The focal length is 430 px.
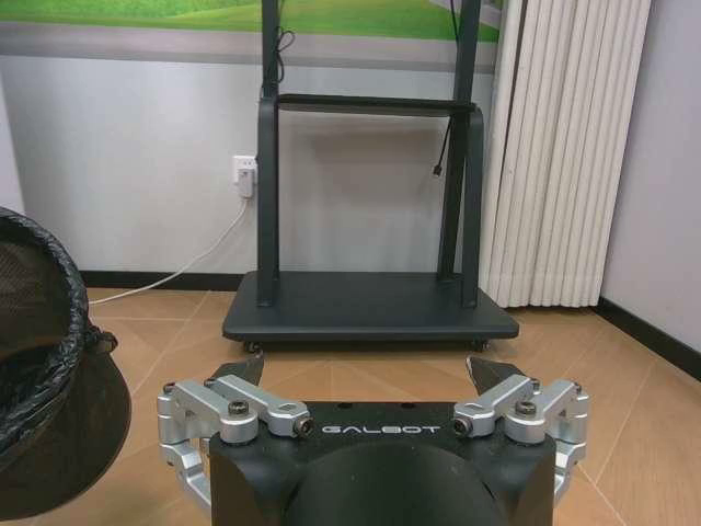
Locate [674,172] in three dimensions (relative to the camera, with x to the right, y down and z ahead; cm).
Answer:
(81.7, -23.4, 105.3)

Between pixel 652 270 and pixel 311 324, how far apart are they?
0.909 m

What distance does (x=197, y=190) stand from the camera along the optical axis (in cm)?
130.6

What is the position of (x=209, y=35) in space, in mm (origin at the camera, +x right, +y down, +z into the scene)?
(-377, -645, 1185)

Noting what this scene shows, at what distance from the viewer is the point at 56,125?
4.055 ft

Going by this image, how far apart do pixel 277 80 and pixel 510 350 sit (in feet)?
2.977

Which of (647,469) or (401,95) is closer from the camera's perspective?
(647,469)

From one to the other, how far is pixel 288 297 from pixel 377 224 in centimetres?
40.3

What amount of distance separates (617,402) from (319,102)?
905 millimetres

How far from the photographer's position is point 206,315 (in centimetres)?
121.4

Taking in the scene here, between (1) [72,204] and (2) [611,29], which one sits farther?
(1) [72,204]

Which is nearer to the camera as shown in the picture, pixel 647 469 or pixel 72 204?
pixel 647 469

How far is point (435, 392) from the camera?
2.885 feet

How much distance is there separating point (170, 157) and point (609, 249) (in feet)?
4.403

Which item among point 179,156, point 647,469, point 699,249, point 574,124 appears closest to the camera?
point 647,469

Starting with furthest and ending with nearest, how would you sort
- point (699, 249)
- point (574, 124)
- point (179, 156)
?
point (179, 156) → point (574, 124) → point (699, 249)

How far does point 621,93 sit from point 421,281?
730mm

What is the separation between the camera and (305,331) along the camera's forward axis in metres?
0.951

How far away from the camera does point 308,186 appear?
1.313m

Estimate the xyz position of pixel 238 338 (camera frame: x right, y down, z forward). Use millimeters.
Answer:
(-234, 156, 938)

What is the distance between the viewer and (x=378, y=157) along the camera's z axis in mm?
1296

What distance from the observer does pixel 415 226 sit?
4.462 feet

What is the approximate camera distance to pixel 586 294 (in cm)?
128.0
